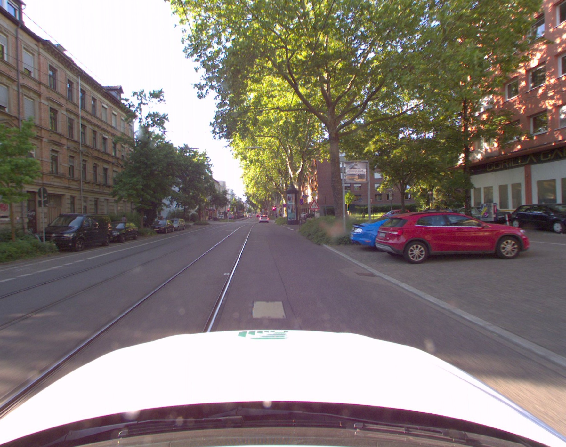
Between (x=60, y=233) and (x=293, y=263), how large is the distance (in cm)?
1266

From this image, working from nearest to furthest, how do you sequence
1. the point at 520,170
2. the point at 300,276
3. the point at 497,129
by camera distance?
1. the point at 300,276
2. the point at 497,129
3. the point at 520,170

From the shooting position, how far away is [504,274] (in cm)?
774

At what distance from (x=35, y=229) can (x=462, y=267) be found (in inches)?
1039

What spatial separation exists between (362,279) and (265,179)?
49508mm

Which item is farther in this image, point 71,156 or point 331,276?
point 71,156

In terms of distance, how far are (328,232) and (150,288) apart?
10574 millimetres

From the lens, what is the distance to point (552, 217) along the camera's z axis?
1673 cm

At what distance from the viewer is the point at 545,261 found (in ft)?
29.7

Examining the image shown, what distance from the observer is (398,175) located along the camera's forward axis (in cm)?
3058

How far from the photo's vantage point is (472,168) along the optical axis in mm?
25500

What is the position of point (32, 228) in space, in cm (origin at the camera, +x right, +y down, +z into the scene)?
(-1843, 37, 2137)

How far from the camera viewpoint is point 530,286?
21.5 feet

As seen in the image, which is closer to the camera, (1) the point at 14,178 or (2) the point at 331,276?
(2) the point at 331,276

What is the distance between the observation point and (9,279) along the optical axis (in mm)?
7742

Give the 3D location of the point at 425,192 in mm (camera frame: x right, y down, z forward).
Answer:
(21138, -4592, 48310)

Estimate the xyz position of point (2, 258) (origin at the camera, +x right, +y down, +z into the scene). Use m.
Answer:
(-10.79, 1.34, 11.14)

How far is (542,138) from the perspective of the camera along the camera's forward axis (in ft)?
64.2

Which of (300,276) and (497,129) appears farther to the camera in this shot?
(497,129)

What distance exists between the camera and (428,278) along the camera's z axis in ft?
24.9

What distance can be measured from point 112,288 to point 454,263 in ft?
29.7

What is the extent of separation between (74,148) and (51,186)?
4987 millimetres

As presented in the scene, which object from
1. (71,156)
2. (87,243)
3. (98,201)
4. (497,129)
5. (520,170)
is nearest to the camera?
(87,243)
